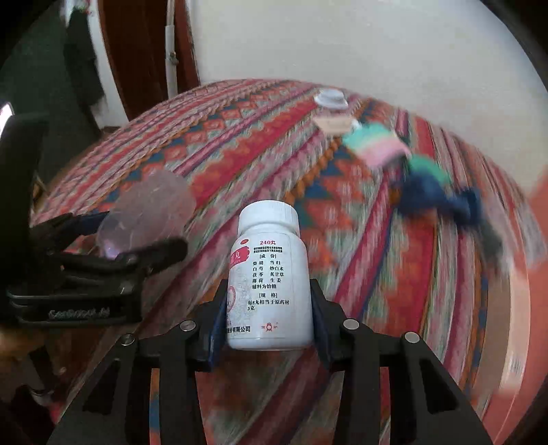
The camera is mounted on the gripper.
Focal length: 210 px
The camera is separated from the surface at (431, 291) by 5.1 inches.
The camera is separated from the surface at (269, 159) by 9.1 inches.
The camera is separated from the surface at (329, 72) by 18.3 inches.
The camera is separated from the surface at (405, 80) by 14.1 inches.
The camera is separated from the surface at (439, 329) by 4.4 inches.
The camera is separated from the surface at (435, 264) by 5.7 inches.
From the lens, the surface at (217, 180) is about 8.4 inches away.
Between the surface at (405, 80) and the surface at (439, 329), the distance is 22.7 inches.
